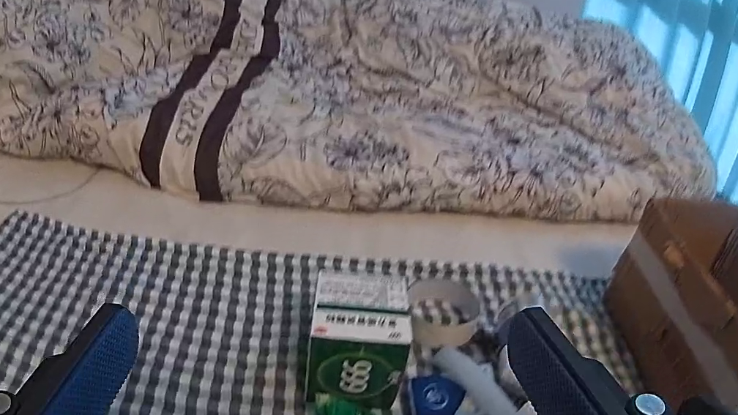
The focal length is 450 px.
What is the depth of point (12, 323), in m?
0.36
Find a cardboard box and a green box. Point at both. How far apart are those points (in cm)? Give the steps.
Cardboard box: pixel (703, 281), depth: about 29.3 cm
Green box: pixel (361, 324), depth: about 32.4 cm
Difference across the image: about 31.8 cm
Depth difference = 32.4 - 29.3 = 3.1 cm
Distance = sqrt(difference across the image^2 + depth difference^2) = sqrt(31.8^2 + 3.1^2) = 32.0 cm
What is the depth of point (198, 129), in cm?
63.3
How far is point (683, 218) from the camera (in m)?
0.41
